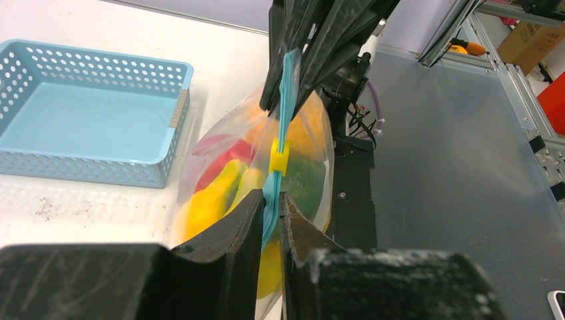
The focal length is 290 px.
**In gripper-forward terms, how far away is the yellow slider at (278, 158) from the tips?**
Approx. 0.8 centimetres

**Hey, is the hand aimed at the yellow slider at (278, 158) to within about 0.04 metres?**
Yes

